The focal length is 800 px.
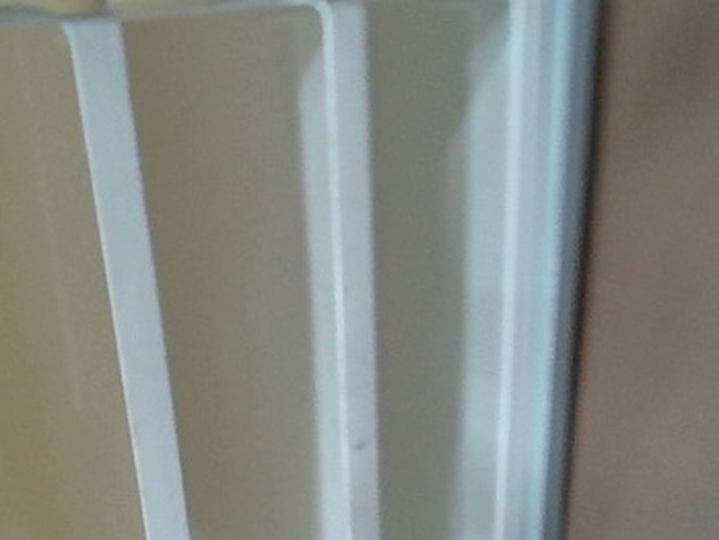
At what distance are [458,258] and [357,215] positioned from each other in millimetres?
79

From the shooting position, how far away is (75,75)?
0.558 feet

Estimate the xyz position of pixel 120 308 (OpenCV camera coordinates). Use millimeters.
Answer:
(-57, 9, 187)

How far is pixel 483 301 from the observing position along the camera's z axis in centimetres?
28.7

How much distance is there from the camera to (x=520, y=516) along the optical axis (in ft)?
0.989

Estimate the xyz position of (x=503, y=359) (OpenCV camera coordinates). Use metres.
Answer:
(0.050, 0.032, 0.286)

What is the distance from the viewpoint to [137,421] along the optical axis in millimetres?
196

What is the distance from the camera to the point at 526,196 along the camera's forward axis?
26.4 cm

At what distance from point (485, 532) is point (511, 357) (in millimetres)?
78

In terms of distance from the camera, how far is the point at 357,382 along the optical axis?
237mm

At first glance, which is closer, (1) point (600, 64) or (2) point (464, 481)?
(1) point (600, 64)

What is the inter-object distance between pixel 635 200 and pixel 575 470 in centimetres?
10.1

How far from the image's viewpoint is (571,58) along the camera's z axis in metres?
0.250

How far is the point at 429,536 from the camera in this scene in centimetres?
33.5

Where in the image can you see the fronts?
(219, 328)

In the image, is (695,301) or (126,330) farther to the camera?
(695,301)

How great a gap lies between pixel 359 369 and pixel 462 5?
4.49 inches

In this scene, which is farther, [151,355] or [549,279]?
[549,279]
